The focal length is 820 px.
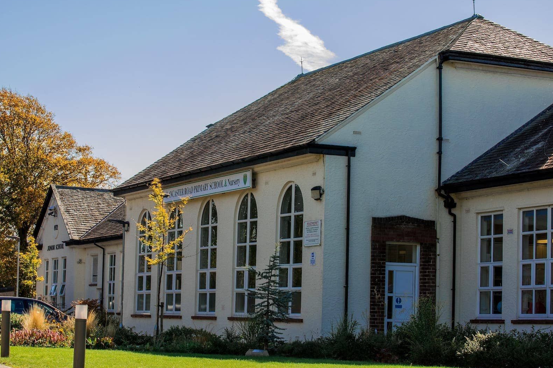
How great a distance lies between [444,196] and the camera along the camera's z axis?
2170cm

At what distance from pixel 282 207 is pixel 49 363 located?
900 centimetres

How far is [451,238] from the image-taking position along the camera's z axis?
21703 millimetres

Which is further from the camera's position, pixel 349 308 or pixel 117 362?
pixel 349 308

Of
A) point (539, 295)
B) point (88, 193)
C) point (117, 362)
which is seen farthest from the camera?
point (88, 193)

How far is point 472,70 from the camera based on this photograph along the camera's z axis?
74.6 feet

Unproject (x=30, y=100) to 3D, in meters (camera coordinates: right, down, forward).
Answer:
(-17.20, -5.86, 57.29)

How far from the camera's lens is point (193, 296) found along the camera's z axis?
26581mm

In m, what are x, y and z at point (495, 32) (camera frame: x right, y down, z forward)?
(6.63, -4.58, 24.90)

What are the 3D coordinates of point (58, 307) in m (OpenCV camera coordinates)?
(-11.55, 6.53, 43.28)

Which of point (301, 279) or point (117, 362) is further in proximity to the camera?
point (301, 279)

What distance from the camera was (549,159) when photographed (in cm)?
1894

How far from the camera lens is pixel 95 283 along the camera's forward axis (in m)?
42.5

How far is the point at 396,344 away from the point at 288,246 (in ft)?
18.4

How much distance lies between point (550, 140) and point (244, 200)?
891 centimetres

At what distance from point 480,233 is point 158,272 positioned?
12410 millimetres

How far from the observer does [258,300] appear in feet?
77.5

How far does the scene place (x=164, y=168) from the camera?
98.3 ft

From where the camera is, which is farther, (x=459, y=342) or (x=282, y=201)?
(x=282, y=201)

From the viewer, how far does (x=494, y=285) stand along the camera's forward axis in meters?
20.4

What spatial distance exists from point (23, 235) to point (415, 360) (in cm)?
4658

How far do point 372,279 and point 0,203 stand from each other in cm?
3136

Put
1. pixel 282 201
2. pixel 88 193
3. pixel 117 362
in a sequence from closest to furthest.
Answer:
1. pixel 117 362
2. pixel 282 201
3. pixel 88 193
